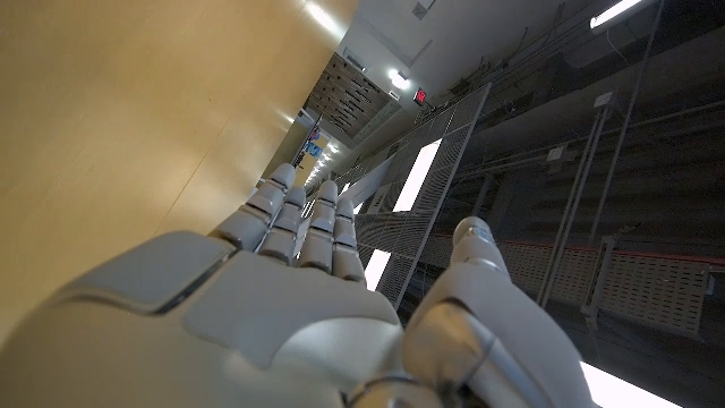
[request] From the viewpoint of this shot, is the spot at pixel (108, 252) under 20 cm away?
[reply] No.
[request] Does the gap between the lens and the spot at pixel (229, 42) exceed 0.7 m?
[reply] No.
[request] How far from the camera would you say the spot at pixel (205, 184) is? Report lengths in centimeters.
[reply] 49 cm.
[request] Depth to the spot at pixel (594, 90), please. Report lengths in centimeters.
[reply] 247 cm.
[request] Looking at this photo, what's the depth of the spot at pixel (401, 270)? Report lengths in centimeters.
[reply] 306 cm.
